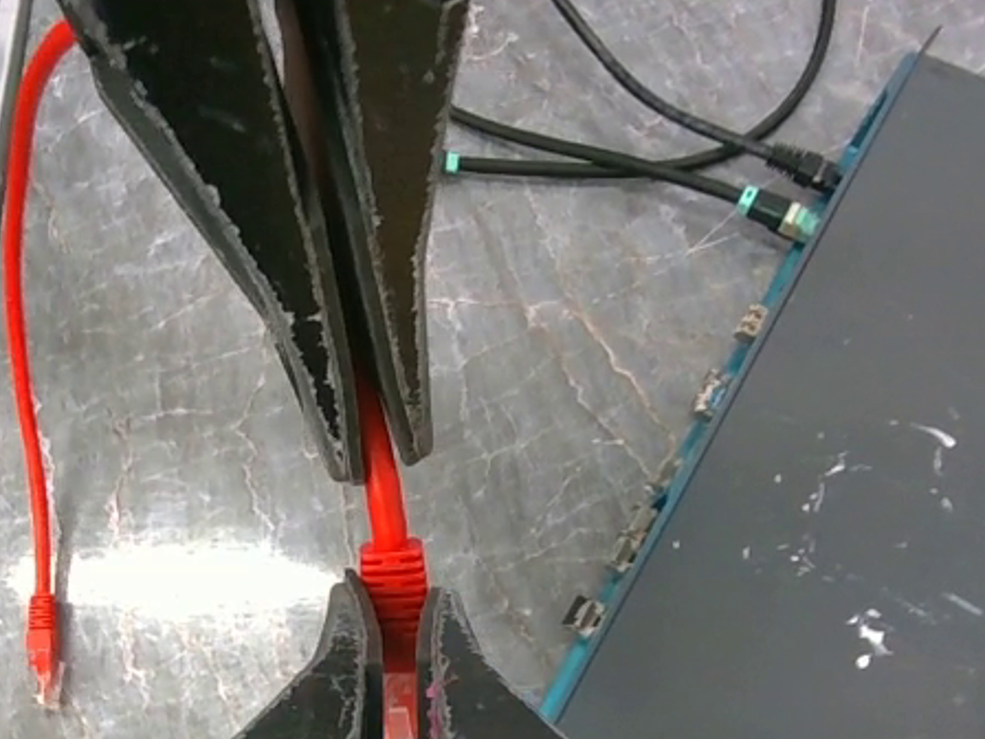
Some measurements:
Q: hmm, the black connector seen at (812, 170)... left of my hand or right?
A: Right.
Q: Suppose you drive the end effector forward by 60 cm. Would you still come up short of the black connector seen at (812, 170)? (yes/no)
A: No.
